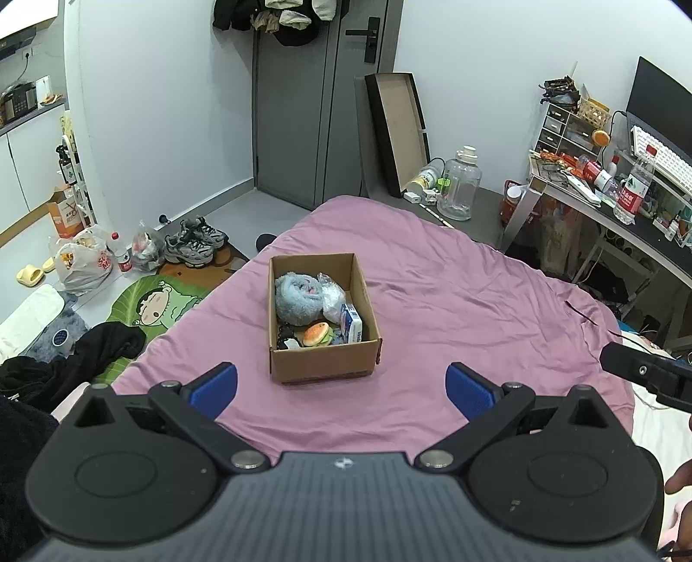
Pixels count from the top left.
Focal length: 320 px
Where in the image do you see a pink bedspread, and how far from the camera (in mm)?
(x=454, y=303), 610 millimeters
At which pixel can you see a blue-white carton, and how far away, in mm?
(x=351, y=322), 468 millimeters
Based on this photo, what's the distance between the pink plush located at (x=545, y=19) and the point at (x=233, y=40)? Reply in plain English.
I don't see a pink plush.
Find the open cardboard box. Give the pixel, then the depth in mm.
(x=322, y=363), 437 millimeters
